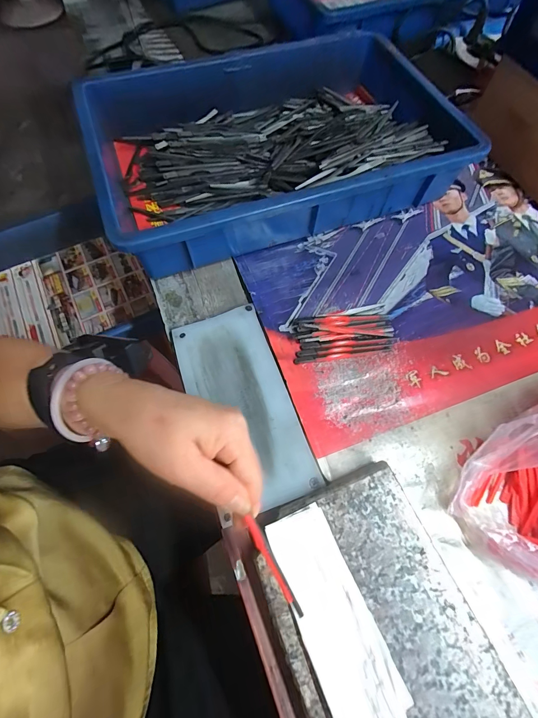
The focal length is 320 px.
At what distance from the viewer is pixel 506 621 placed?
24.6cm

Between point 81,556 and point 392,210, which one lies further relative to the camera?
point 392,210

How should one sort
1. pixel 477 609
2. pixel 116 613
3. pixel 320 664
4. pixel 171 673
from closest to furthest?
pixel 320 664 < pixel 477 609 < pixel 116 613 < pixel 171 673

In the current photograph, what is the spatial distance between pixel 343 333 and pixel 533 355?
0.204 m

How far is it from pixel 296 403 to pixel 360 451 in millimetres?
74

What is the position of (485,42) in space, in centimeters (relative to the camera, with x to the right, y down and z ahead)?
(35.2, -51.4, 51.5)

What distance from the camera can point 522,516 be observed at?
272 mm

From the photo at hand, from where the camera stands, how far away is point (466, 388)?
324 mm

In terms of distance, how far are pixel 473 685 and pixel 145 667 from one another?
27.9 cm

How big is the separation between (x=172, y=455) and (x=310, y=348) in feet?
0.610

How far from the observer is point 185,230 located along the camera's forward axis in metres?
0.303

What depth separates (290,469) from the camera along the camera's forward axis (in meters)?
0.281

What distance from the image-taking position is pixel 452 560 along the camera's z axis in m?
0.261

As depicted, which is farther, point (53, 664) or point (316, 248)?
point (316, 248)

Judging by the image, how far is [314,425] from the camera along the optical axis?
11.91 inches

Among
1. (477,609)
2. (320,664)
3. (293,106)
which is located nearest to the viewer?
(320,664)

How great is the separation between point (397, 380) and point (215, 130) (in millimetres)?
409

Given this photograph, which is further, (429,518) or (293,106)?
(293,106)

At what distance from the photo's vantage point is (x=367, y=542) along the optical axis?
245 millimetres

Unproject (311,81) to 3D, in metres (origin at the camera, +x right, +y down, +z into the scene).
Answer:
(0.065, -0.423, 0.483)

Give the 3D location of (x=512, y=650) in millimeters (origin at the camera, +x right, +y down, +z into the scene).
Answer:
(183, 219, 238)

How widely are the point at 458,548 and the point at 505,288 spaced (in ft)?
0.946

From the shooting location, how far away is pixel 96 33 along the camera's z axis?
25.36 inches
